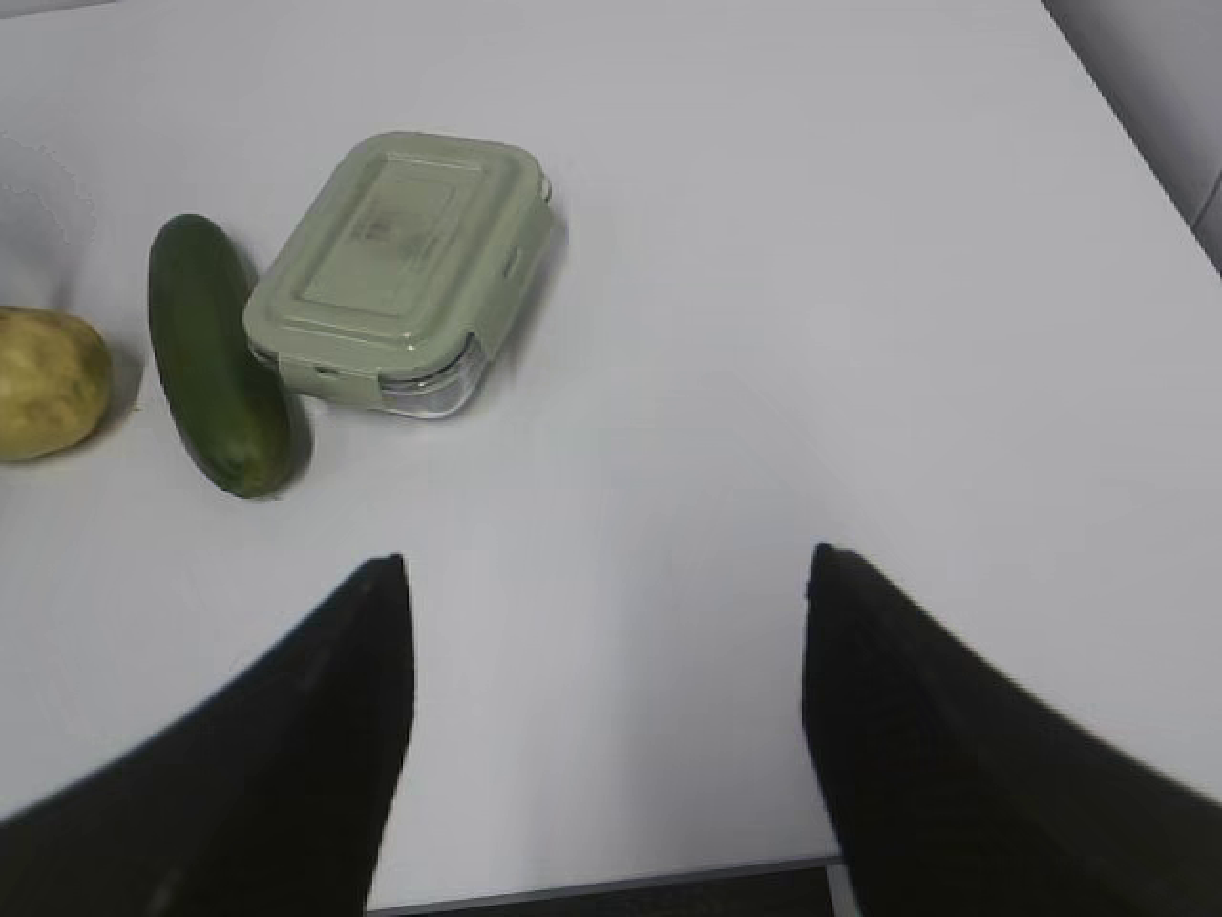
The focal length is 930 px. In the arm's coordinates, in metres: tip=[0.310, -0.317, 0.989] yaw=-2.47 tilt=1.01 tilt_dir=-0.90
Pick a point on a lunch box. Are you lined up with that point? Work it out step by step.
Lunch box: at (401, 258)
Spot straight below the gripper: (602, 886)
Gap right in the image ~ -0.086 m
Gap up in the image ~ 0.246 m
Image right, in the arm's axes = (cos(yaw), sin(yaw)) = (cos(-2.47), sin(-2.47)) = (-0.783, -0.622)
Image up, in the arm's axes = (-sin(yaw), cos(yaw)) = (0.622, -0.783)
Move = gap right * image right + gap up * image up = -0.086 * (-0.783, -0.622) + 0.246 * (0.622, -0.783) = (0.220, -0.139) m
New position = tip + move = (0.310, -0.317) + (0.220, -0.139) = (0.530, -0.456) m
Distance to move = sqrt(0.220**2 + (-0.139)**2) = 0.260 m
Lined up (within 0.02 m)? 0.260 >= 0.02, so no
